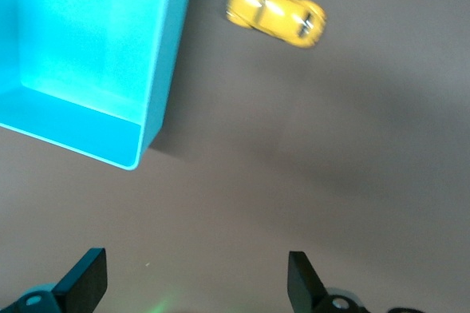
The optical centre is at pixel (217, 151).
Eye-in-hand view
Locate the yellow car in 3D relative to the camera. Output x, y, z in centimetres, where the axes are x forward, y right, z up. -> (32.5, 7.9, 13.9)
